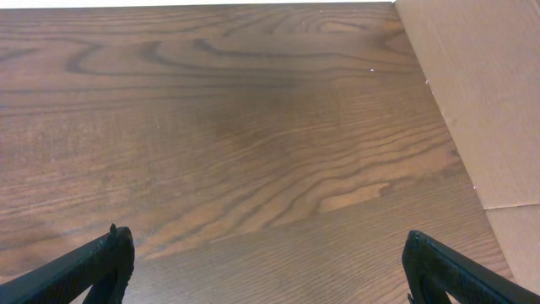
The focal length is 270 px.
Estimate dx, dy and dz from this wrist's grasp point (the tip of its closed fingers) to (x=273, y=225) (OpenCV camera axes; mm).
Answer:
(8, 62, 258)

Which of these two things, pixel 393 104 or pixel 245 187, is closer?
pixel 245 187

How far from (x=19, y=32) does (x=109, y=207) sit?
0.846 feet

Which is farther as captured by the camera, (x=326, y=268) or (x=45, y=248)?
(x=326, y=268)

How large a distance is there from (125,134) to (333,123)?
292 millimetres

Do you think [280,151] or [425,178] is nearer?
[280,151]

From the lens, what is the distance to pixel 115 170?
328 mm

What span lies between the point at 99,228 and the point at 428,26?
0.595 m

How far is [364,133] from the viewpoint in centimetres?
43.1

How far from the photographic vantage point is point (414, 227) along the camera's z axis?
1.325 feet

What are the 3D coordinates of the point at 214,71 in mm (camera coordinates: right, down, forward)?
(-77, -116, 400)

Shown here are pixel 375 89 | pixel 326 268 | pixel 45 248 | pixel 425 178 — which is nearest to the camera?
pixel 45 248

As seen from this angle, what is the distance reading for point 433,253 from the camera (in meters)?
0.079

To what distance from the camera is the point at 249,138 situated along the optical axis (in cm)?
38.1

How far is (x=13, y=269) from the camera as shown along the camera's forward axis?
0.908 ft

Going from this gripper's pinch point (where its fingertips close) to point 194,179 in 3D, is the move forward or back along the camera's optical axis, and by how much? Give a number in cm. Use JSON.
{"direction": "forward", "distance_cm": 25.2}

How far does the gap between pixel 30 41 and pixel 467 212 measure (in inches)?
26.58

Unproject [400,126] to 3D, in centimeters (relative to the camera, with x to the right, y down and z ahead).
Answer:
(22.1, -4.1, 45.4)

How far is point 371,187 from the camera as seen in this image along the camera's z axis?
406mm

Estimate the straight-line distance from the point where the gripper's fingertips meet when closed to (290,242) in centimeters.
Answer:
27.1

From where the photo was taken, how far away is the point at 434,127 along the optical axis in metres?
0.472

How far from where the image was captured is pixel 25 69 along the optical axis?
0.337 m

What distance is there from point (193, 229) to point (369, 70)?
0.383 m

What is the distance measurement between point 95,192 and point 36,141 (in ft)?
0.300

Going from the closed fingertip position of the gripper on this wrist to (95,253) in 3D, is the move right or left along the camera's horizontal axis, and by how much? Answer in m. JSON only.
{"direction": "left", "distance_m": 0.048}

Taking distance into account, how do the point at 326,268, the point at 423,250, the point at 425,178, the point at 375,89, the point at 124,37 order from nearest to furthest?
the point at 423,250
the point at 326,268
the point at 124,37
the point at 425,178
the point at 375,89

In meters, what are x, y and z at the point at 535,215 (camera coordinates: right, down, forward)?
(0.383, 0.093, 0.389)
